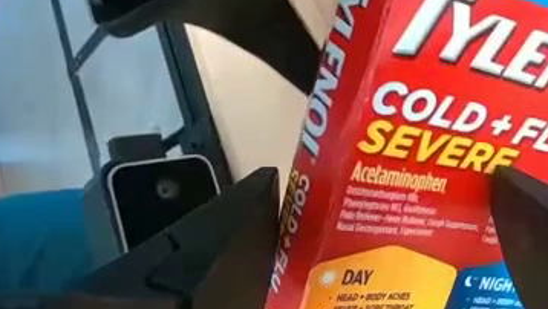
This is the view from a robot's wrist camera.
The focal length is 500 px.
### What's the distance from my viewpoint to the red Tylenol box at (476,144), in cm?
~8.8cm.

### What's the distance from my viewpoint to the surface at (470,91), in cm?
~8.3cm.

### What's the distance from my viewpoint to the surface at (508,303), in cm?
~10.6cm.

